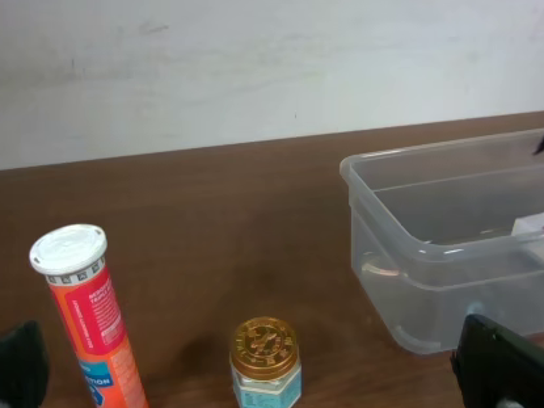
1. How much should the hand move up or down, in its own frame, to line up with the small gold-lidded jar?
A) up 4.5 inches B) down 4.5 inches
B)
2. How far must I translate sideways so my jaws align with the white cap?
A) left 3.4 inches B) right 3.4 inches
A)
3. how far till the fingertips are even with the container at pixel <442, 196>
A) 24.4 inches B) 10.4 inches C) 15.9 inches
B)
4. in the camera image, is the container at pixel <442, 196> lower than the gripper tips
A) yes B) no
B)
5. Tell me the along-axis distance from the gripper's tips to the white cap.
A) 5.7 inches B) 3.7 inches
B)
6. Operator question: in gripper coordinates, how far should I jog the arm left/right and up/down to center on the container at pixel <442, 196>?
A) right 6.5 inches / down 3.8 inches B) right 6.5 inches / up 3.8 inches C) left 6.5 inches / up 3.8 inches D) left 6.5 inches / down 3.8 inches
A)
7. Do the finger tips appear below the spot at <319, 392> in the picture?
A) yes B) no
B)
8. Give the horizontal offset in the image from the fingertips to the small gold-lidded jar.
right 0.2 inches
